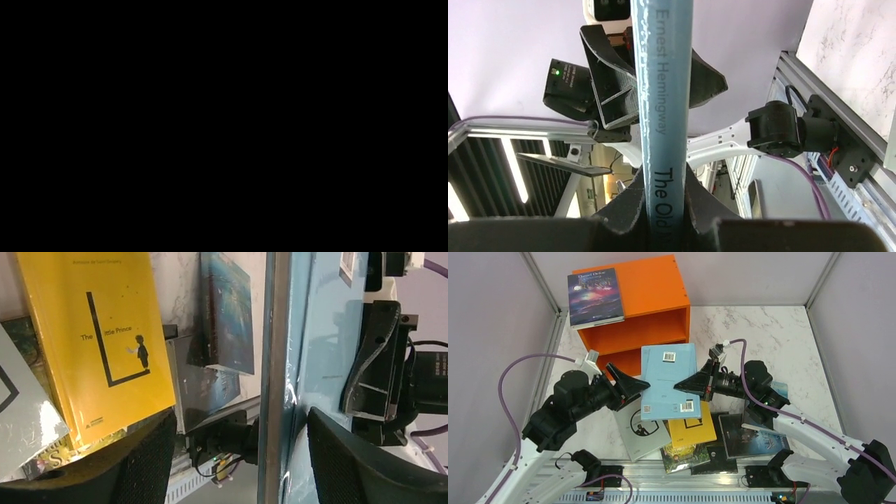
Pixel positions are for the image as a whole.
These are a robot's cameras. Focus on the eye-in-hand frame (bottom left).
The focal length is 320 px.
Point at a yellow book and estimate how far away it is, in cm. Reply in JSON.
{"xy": [92, 334], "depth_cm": 34.9}
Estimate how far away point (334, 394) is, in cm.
19.6
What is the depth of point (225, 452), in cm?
64.2
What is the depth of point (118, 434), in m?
0.403
